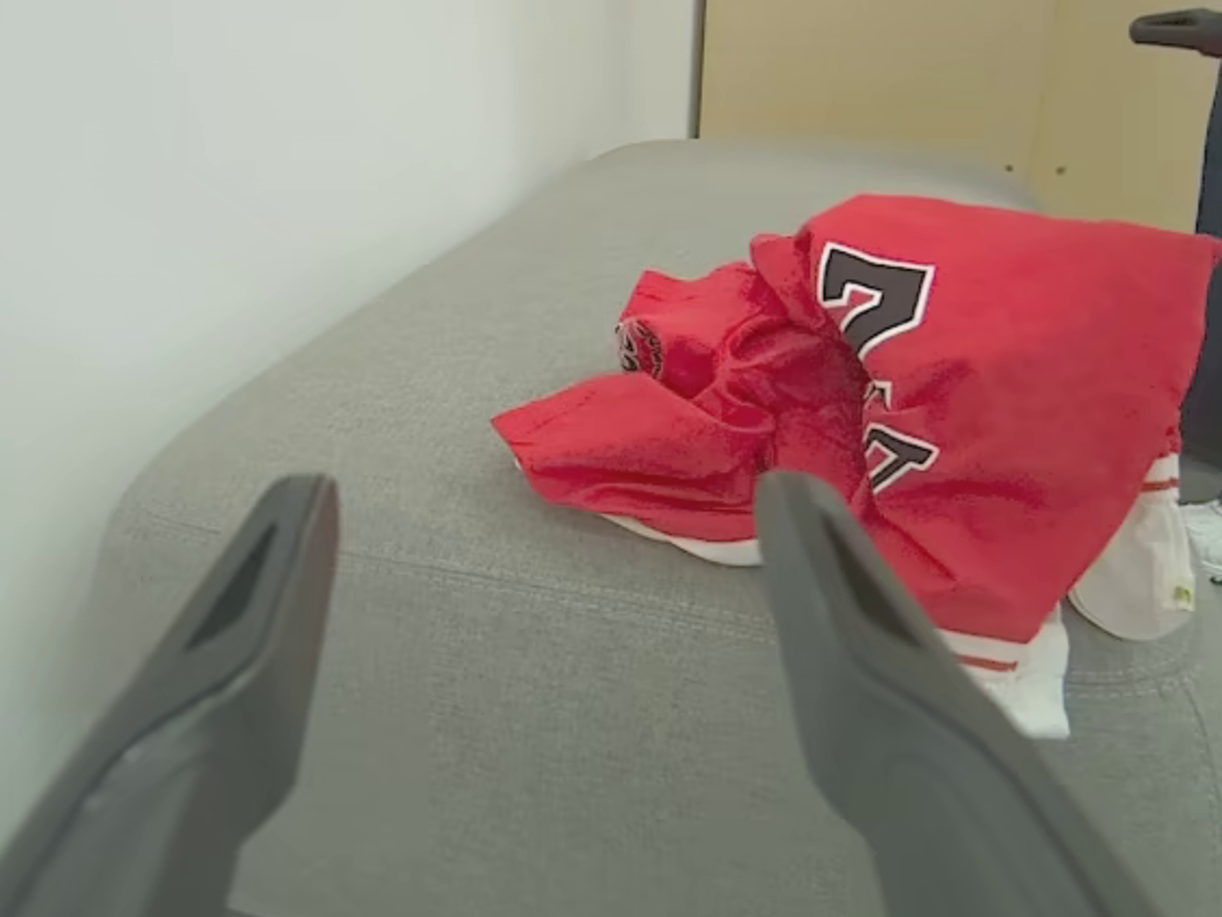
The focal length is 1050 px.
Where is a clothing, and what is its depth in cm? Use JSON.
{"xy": [980, 367], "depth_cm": 35.7}
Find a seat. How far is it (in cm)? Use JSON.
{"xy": [482, 605], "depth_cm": 45.1}
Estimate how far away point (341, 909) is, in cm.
50.0
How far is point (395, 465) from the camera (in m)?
0.51
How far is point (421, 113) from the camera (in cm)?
92.8
